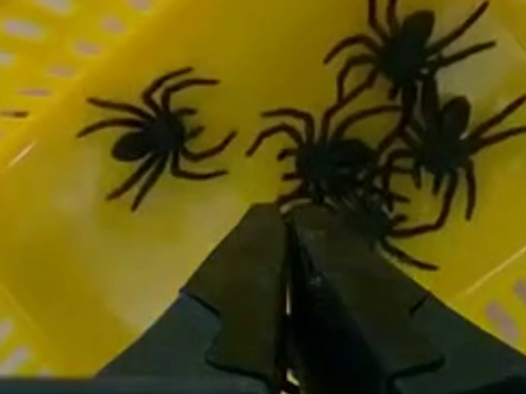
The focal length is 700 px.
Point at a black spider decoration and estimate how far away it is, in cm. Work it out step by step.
Location: (335, 158)
Endpoints: (321, 115), (330, 198)
Apparent size = sqrt((330 - 321)^2 + (198 - 115)^2) = 83 px
Physical size ≈ 1.8 cm
Depth = focal length * physical size / apparent size = 700 * 1.8 / 83 = 15.2 cm
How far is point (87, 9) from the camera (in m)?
0.125
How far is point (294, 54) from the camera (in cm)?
14.7
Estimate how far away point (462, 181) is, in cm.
14.5
